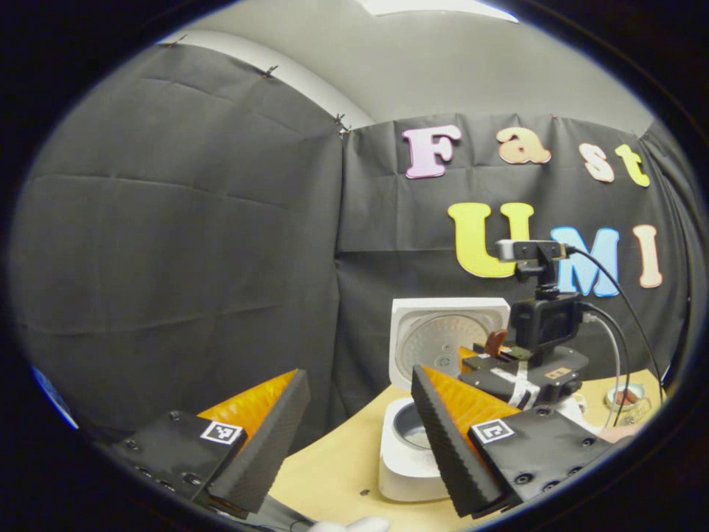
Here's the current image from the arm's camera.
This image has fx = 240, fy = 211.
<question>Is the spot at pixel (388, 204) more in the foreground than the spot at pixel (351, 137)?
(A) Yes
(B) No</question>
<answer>(A)</answer>
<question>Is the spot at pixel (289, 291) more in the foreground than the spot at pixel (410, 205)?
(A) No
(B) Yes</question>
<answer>(B)</answer>
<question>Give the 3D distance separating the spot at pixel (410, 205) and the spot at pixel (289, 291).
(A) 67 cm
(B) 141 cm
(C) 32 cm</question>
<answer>(A)</answer>
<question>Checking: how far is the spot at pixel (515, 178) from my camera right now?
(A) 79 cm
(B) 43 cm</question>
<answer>(A)</answer>
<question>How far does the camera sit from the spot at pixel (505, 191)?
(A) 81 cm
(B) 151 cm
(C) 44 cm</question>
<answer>(A)</answer>
